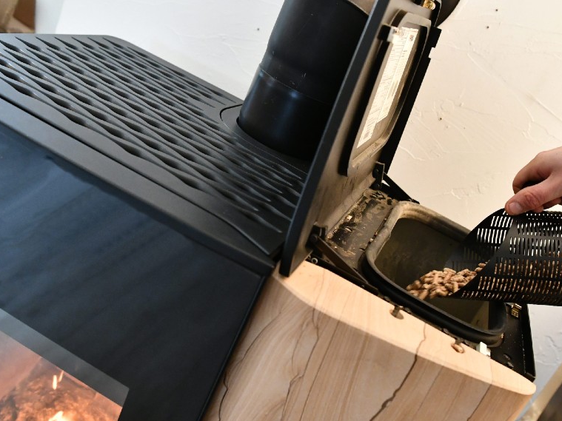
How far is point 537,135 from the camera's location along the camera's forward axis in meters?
1.17

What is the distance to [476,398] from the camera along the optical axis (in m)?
0.65

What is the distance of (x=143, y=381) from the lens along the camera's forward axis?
74 centimetres

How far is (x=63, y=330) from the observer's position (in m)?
0.76

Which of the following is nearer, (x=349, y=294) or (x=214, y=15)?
(x=349, y=294)

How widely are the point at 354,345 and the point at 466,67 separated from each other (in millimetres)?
752

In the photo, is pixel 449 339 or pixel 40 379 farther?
pixel 40 379

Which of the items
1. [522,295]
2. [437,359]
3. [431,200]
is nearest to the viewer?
[437,359]

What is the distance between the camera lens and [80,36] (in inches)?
49.3

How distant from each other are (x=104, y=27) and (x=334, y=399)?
114 centimetres

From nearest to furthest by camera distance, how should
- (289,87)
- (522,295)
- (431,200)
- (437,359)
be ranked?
(437,359) < (522,295) < (289,87) < (431,200)

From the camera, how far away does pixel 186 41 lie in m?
1.42

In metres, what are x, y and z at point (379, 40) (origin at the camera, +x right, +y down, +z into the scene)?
(0.10, -0.18, 0.63)

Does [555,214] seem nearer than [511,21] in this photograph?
Yes

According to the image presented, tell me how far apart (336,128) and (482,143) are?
679 mm

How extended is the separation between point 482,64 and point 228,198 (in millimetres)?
677

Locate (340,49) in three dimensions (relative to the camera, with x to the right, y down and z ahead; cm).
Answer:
(9, -25, 95)

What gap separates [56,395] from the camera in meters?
0.90

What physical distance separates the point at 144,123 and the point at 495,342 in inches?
22.5

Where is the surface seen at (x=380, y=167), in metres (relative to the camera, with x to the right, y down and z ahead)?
(0.18, -0.08, 1.10)

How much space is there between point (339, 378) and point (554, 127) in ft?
2.49

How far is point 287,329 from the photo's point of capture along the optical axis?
671mm

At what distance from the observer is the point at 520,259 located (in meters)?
0.78
